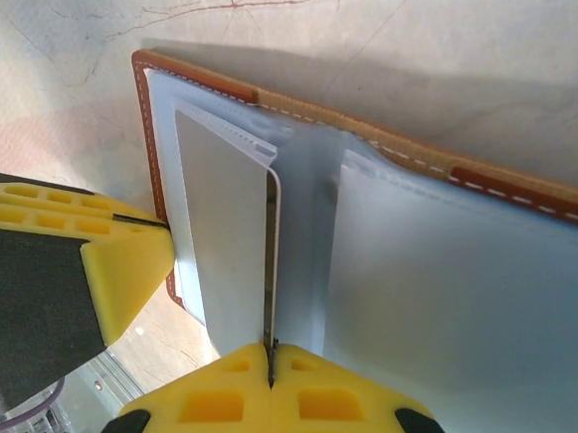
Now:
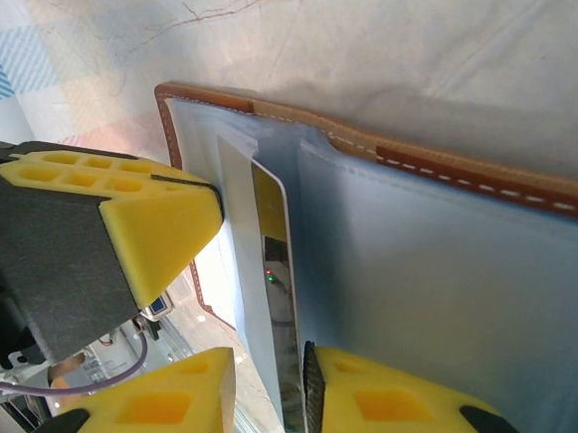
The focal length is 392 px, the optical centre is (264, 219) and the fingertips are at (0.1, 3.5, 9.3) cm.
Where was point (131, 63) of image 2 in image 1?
[111, 49]
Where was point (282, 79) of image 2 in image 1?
[351, 84]
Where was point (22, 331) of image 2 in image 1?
out of view
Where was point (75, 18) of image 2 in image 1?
out of view
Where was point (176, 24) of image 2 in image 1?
[197, 8]
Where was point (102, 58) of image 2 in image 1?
[63, 39]
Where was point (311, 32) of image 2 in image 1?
[412, 34]
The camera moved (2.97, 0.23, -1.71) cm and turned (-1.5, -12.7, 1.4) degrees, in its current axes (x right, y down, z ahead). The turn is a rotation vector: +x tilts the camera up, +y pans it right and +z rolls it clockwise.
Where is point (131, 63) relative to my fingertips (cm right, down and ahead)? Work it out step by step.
Match in image 1: (111, 49)
Lens distortion: small
With the camera's turn undone = (111, 49) rotated by (1.5, 12.7, -1.4) degrees = (200, 50)
Shift in x = 200 − 131 = 69 px
Pixels from centre = 200 − 264 = -64 px
Depth = (focal length × move right − pixels from centre × move ahead) ÷ shift = (392 × 2.97 − (-64) × (-1.71)) ÷ 69 = (1164.24 − 109.44) ÷ 69 = 1054.8 ÷ 69 = 15.3 cm
Right of the camera = (x − centre x) × depth ÷ focal length = (131 − 264) × 15.3 ÷ 392 = -5.2 cm
Down from the camera = (y − centre y) × depth ÷ focal length = (63 − 219) × 15.3 ÷ 392 = -6.1 cm
From the fingertips = (right, down, depth) − fingertips = (-5.2, -6.1, 15.3) − (0.1, 3.5, 9.3) = (-5.3, -9.6, 6.0) cm
Between the fingers? no
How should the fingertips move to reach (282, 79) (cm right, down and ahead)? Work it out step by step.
Match in image 1: (351, 84)
Lens distortion: small
With the camera's turn undone = (351, 84) rotated by (1.5, 12.7, -1.4) degrees = (446, 58)
Shift in x = 446 − 282 = 164 px
Pixels from centre = 446 − 264 = 182 px
Depth = (focal length × move right − pixels from centre × move ahead) ÷ shift = (392 × 2.97 − 182 × (-1.71)) ÷ 164 = (1164.24 − (-311.22)) ÷ 164 = 1475.46 ÷ 164 = 9.0 cm
Right of the camera = (x − centre x) × depth ÷ focal length = (282 − 264) × 9.0 ÷ 392 = 0.4 cm
Down from the camera = (y − centre y) × depth ÷ focal length = (79 − 219) × 9.0 ÷ 392 = -3.2 cm
From the fingertips = (right, down, depth) − fingertips = (0.4, -3.2, 9.0) − (0.1, 3.5, 9.3) = (0.3, -6.7, -0.3) cm
Between the fingers? no
